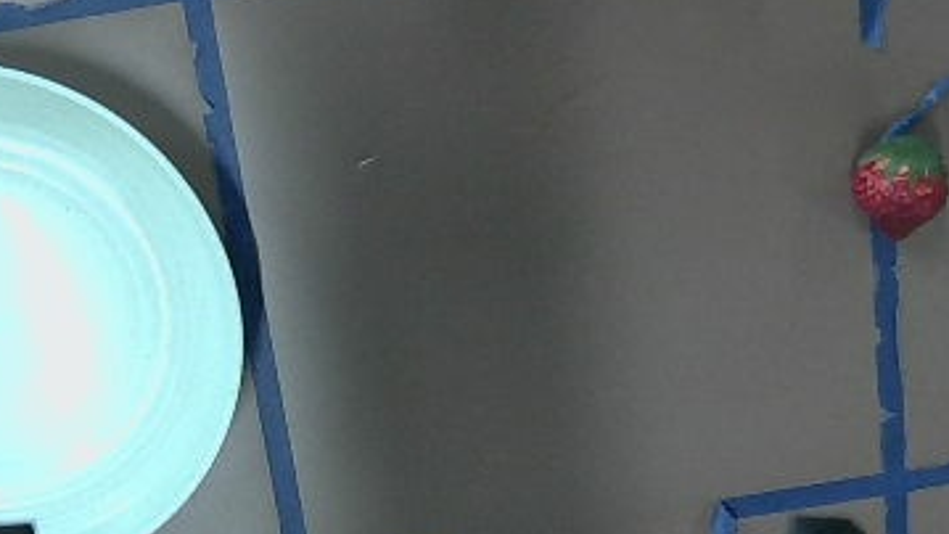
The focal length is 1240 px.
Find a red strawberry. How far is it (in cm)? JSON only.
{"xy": [900, 186], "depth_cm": 43.4}
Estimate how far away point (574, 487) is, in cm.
48.9
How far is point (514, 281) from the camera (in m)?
0.47
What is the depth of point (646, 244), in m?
0.46
